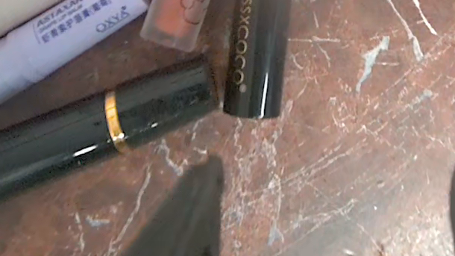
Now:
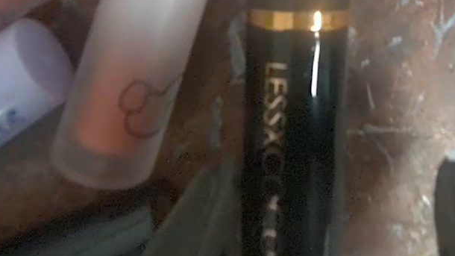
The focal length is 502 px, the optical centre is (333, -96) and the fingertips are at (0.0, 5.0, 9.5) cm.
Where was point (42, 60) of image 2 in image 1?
out of view
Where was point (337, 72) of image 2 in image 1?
out of view
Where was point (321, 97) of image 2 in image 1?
[282, 3]
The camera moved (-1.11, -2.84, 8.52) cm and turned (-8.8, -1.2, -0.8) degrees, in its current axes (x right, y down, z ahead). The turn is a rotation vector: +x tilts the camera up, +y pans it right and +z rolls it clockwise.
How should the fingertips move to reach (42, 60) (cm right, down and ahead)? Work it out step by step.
Same point in image 1: out of view, so can't triangulate
Depth ≈ 9.0 cm
Right of the camera ≈ -5.3 cm
Down from the camera ≈ 2.6 cm
From the fingertips = (right, down, depth) - fingertips = (-5.3, 2.6, 9.0) - (0.0, 5.0, 9.5) = (-5.3, -2.4, -0.5) cm
If I closed now, would that point be between the fingertips? no
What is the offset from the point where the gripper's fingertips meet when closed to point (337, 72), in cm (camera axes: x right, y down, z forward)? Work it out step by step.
Same point in image 1: out of view, so can't triangulate
Depth ≈ 9.4 cm
Right of the camera ≈ 0.1 cm
Down from the camera ≈ 2.9 cm
From the fingertips = (right, down, depth) - fingertips = (0.1, 2.9, 9.4) - (0.0, 5.0, 9.5) = (0.1, -2.1, -0.1) cm
If I closed now, would that point be between the fingertips? no
